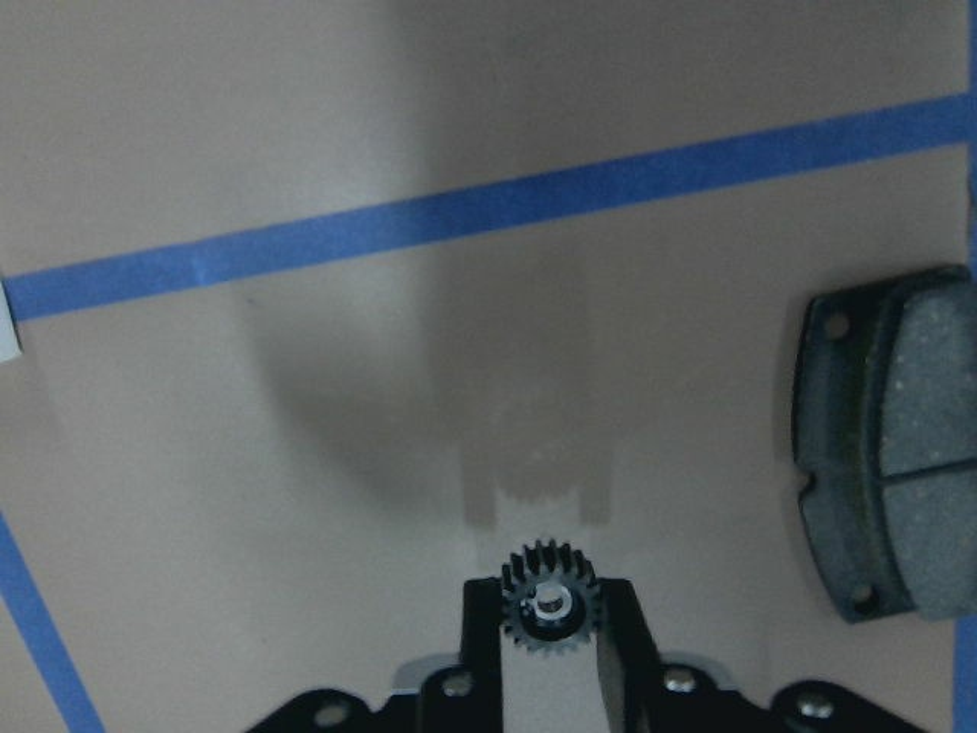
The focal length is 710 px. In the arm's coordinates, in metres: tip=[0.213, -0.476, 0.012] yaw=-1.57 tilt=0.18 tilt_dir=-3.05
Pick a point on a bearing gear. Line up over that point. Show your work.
Bearing gear: pixel (550, 607)
Spot straight below the gripper: (547, 623)
Error right in the picture ≈ -0.001 m
Error up in the picture ≈ 0.010 m
Picture right, in the arm's axes = (cos(yaw), sin(yaw)) = (cos(-1.57), sin(-1.57)) = (0.001, -1.000)
Picture up, in the arm's axes = (-sin(yaw), cos(yaw)) = (1.000, 0.001)
Move = error right * picture right + error up * picture up = -0.001 * (0.001, -1.000) + 0.010 * (1.000, 0.001) = (0.010, 0.001) m
Goal = tip + move = (0.213, -0.476) + (0.010, 0.001) = (0.223, -0.475) m
Length of the move = sqrt(0.010^2 + 0.001^2) = 0.010 m
Lined up before the move (within 0.02 m)? 0.010 < 0.02, so yes
